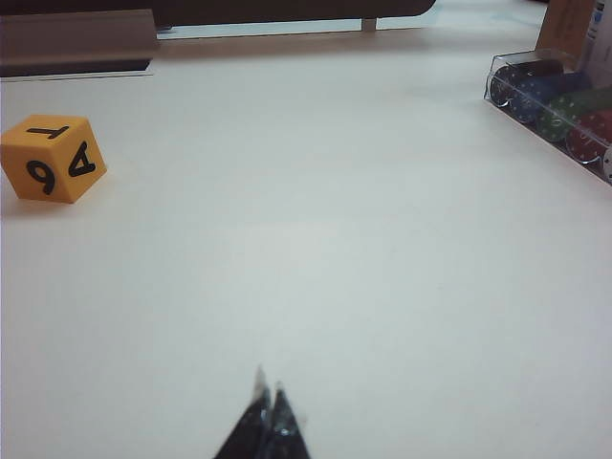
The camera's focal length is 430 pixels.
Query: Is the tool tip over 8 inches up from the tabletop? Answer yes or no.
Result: no
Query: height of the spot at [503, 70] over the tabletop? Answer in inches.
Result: about 1.4 inches
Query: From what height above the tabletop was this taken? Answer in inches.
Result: about 7.8 inches
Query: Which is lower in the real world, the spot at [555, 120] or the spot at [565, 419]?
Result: the spot at [565, 419]
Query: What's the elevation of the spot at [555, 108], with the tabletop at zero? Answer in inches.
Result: about 1.1 inches
